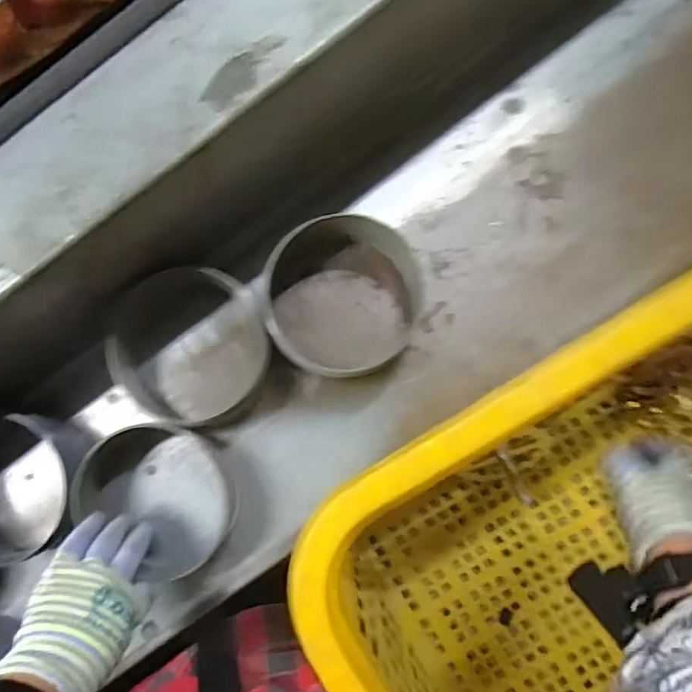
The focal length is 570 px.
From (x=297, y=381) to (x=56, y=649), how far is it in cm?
29.9

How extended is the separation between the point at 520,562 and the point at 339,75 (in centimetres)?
63.6

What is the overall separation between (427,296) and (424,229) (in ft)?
0.214

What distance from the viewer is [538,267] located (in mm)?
579

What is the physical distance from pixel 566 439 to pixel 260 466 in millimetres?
474

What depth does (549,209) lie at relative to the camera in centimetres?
58.2

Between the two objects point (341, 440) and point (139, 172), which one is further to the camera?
point (341, 440)

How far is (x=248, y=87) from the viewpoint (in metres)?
0.390

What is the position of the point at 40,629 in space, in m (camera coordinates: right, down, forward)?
(-0.212, 0.198, 0.350)

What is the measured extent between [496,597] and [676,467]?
357mm

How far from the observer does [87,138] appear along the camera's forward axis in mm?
382

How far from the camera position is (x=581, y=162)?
1.947 ft

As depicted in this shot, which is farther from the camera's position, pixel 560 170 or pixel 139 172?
pixel 560 170

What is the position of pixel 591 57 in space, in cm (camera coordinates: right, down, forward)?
(21.7, -25.9, 60.6)

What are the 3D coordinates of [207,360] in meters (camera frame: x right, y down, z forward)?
(-0.139, 0.017, 0.551)

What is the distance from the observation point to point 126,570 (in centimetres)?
40.9

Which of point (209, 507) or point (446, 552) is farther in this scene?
point (446, 552)

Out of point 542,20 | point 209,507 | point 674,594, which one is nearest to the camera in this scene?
point 674,594

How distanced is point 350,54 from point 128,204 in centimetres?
24.5

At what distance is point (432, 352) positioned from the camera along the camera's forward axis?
1.841 feet

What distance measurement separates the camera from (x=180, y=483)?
20.57 inches

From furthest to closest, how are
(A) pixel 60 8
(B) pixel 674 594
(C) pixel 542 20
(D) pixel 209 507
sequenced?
(C) pixel 542 20 → (D) pixel 209 507 → (B) pixel 674 594 → (A) pixel 60 8

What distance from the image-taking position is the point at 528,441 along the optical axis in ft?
2.384
